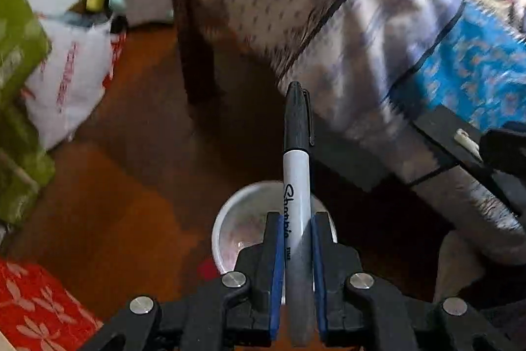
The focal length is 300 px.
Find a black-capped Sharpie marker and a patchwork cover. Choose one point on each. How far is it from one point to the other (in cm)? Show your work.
Black-capped Sharpie marker: pixel (297, 168), depth ≈ 12.8 cm
Patchwork cover: pixel (470, 36), depth ≈ 28.8 cm
Difference across the image ≈ 23.7 cm
Depth difference = 28.8 - 12.8 = 16.0 cm
Total distance = √(difference across the image² + depth difference²) = √(23.7² + 16.0²) = 28.6 cm
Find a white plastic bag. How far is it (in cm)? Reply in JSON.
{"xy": [68, 74], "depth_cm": 50.3}
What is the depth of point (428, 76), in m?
0.293
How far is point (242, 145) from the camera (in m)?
0.663
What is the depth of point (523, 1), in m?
0.397
